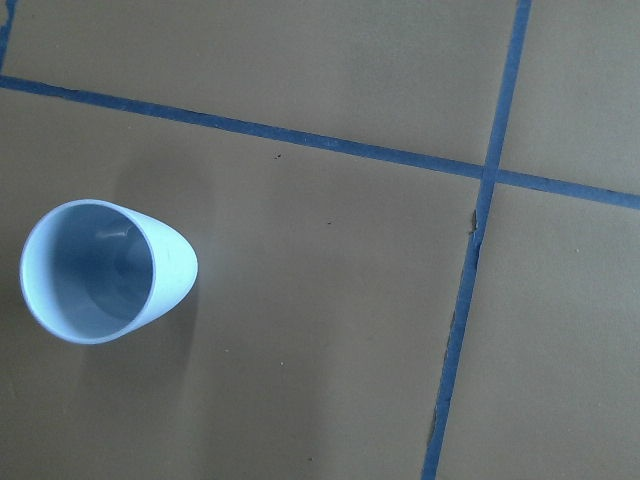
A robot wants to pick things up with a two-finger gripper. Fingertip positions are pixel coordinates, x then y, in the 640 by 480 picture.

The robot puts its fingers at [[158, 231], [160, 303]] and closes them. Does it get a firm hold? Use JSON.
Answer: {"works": false, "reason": "too_narrow"}

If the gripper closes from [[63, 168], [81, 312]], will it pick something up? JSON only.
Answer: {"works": false, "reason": "finger_hits_object"}

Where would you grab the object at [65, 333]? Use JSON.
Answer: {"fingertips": [[157, 208], [161, 327]]}

